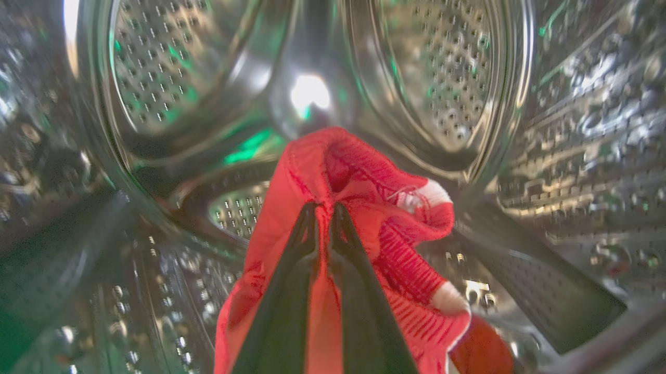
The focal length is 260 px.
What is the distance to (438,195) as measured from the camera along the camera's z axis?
0.139 meters
